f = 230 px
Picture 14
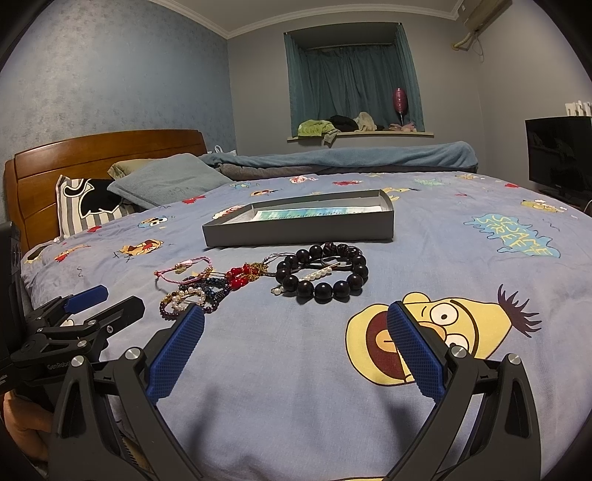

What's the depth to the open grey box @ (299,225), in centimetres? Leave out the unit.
30
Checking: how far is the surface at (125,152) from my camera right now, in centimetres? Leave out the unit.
109
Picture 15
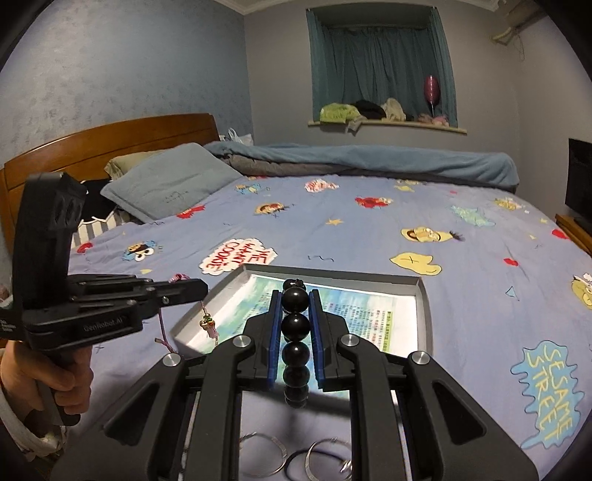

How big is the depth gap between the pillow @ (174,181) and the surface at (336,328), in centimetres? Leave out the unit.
83
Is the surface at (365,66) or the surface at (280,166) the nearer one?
surface at (280,166)
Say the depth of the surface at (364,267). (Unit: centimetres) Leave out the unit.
39
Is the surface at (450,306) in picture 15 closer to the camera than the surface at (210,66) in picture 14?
Yes.
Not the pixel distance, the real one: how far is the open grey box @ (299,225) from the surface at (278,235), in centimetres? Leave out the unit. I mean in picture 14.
3
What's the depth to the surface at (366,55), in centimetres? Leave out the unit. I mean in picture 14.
219
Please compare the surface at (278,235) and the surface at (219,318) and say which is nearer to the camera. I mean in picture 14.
surface at (219,318)
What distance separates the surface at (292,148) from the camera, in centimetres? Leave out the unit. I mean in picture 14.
243
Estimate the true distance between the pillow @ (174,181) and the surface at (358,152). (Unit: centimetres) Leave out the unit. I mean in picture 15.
90
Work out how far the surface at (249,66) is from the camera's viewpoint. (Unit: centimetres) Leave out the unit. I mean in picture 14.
212
